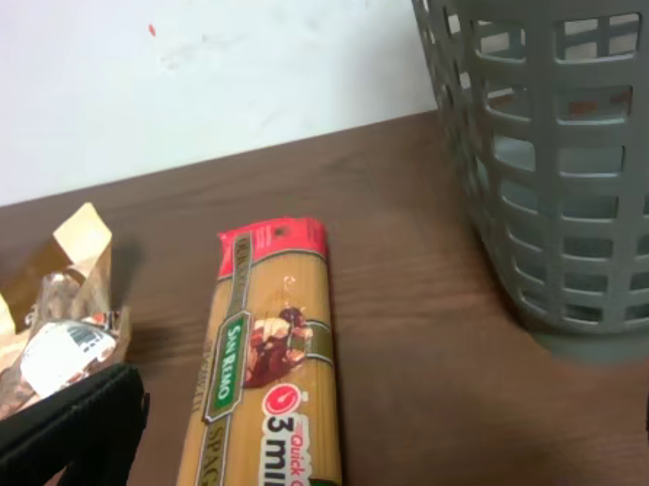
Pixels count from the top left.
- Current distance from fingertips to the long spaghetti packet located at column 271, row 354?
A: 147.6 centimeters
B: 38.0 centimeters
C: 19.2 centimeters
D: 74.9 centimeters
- C
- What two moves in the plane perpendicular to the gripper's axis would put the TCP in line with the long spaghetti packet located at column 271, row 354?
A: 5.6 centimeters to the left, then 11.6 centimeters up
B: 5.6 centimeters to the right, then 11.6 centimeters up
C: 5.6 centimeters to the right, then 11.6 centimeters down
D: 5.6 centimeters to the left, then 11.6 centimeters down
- D
